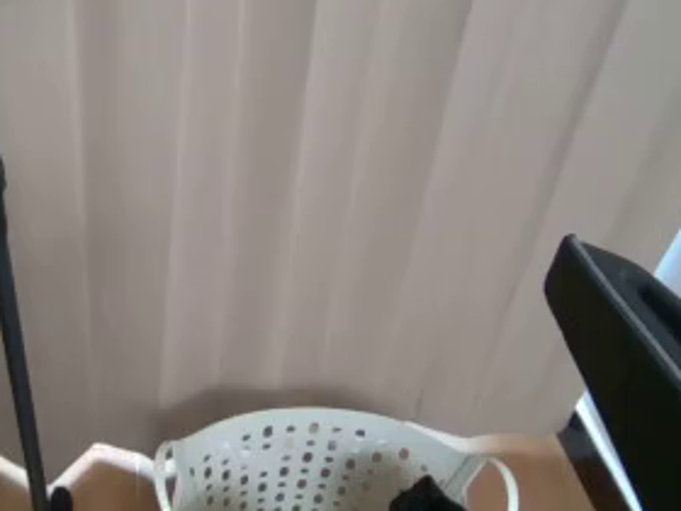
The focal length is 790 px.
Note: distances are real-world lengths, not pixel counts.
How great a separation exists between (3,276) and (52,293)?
430 mm

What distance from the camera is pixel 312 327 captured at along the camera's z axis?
1303mm

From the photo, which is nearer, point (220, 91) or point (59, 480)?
point (220, 91)

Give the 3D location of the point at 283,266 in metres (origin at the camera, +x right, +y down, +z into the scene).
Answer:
(-0.090, 0.017, 1.202)

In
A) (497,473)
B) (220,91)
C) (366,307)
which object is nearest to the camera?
(220,91)

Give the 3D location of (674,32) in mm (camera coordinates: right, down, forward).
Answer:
(404, -273, 1080)

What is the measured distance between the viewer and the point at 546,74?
3.549 ft

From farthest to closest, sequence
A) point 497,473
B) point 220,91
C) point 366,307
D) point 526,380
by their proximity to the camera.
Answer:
point 526,380 > point 366,307 > point 497,473 > point 220,91

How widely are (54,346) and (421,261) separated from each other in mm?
594

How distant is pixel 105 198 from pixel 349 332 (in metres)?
0.469

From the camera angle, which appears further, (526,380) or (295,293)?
(526,380)

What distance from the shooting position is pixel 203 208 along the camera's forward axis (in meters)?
1.093

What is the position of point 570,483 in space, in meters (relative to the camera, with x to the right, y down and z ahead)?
(0.424, 0.431, 1.567)

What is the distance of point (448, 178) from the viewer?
1.162m

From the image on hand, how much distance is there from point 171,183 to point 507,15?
458 mm

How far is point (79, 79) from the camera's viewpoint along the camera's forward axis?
97.3 centimetres

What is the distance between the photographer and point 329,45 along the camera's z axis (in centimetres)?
97.8

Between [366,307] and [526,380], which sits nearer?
[366,307]

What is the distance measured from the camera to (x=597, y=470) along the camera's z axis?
1.527 m

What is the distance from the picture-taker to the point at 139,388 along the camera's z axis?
131.7 centimetres

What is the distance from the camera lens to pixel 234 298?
1225 millimetres

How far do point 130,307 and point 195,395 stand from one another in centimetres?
23.0

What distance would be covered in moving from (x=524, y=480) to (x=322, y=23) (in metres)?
0.989
